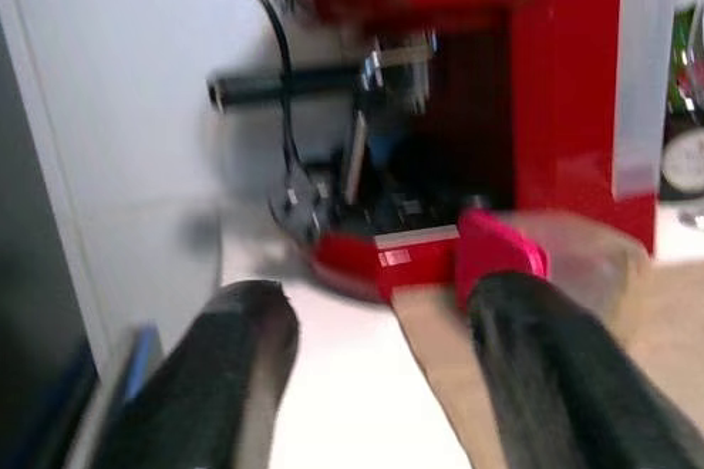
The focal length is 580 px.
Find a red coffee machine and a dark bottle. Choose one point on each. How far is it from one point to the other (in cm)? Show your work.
Red coffee machine: pixel (511, 17), depth: about 35.2 cm
Dark bottle: pixel (694, 142), depth: about 50.0 cm
Offset in the image plane: about 21.3 cm
Depth offset = 50.0 - 35.2 = 14.8 cm
Straight-line distance = sqrt(offset in the image plane^2 + depth offset^2) = sqrt(21.3^2 + 14.8^2) = 25.9 cm
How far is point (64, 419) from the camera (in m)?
0.44
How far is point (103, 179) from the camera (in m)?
0.57
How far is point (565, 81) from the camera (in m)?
0.36
